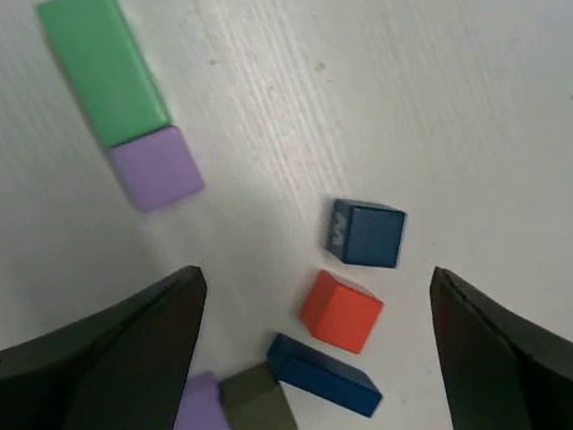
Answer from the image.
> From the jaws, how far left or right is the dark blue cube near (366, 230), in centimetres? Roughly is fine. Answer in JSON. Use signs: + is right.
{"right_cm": 2}
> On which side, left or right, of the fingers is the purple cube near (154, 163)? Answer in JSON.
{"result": "left"}
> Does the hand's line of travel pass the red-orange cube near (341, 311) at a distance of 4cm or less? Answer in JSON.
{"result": false}
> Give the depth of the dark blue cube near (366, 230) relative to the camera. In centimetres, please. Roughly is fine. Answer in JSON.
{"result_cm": 24}
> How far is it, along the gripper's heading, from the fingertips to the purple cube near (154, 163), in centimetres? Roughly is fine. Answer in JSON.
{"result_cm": 7}
